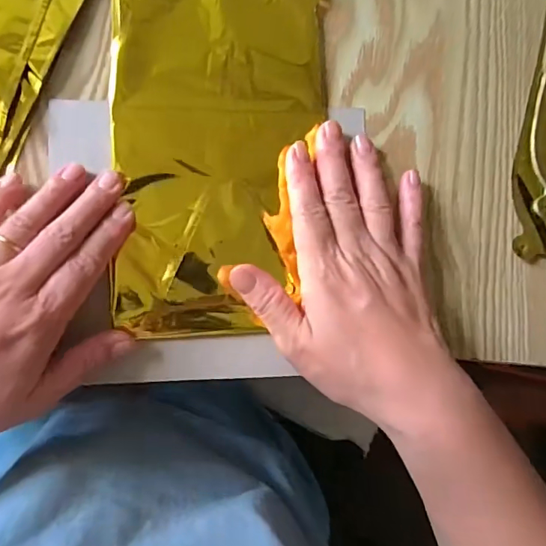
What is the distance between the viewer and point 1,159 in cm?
25.2

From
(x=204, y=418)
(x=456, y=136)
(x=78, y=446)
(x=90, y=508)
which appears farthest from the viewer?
(x=204, y=418)

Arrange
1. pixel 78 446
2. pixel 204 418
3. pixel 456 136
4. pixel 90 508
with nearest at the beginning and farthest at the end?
pixel 90 508 < pixel 78 446 < pixel 456 136 < pixel 204 418

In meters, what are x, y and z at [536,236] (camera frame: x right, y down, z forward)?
(0.169, -0.025, 0.335)

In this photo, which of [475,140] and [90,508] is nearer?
[90,508]

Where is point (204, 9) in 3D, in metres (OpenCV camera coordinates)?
(-0.042, -0.163, 0.283)

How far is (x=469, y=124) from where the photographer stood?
0.329 metres

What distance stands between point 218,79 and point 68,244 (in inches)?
5.24

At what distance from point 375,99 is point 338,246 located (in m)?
0.107

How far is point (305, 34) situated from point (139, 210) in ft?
0.497

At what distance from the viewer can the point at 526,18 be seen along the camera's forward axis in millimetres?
341

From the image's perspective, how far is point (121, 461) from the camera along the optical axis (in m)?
0.284

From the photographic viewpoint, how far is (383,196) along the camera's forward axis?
29.0 cm

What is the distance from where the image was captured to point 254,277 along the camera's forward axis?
26.6 cm

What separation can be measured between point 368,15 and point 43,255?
25.1cm

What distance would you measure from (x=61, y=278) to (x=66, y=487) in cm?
10.6

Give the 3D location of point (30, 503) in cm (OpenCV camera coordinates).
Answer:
(-11.4, 10.7, 21.9)

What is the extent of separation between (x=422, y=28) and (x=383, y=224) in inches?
5.58

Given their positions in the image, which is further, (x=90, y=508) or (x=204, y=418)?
(x=204, y=418)

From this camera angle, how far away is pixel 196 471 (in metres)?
0.318

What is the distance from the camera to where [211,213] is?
0.283m

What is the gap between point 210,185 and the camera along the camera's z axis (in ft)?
0.923

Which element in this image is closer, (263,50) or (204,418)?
(263,50)
